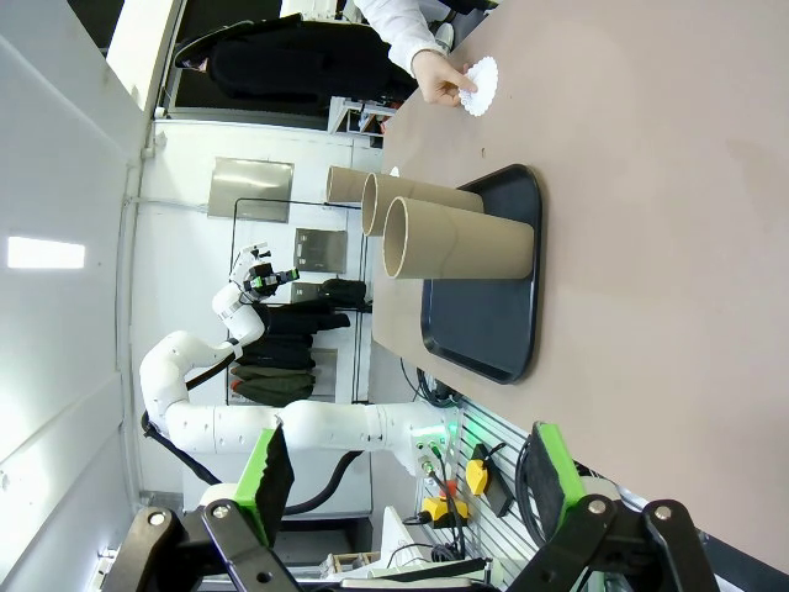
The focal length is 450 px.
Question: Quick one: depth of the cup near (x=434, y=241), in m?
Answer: 0.432m

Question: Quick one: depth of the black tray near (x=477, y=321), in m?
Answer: 0.615m

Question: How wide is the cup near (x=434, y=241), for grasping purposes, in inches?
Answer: 2.8in

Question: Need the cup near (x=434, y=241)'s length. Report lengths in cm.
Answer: 16.8cm

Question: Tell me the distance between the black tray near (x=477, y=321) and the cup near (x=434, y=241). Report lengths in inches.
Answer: 8.5in

